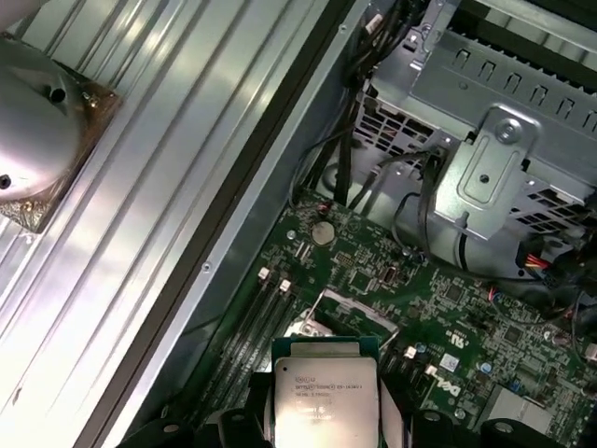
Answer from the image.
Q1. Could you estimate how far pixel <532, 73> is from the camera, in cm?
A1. 24.7 centimeters.

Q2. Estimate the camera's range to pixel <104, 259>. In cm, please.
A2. 35.6 centimeters.

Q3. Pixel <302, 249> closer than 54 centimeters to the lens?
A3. Yes.

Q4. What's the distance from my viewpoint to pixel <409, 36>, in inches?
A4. 9.7 inches.

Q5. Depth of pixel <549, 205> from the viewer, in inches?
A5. 10.5 inches.

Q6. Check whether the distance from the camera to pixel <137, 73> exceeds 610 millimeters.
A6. No.

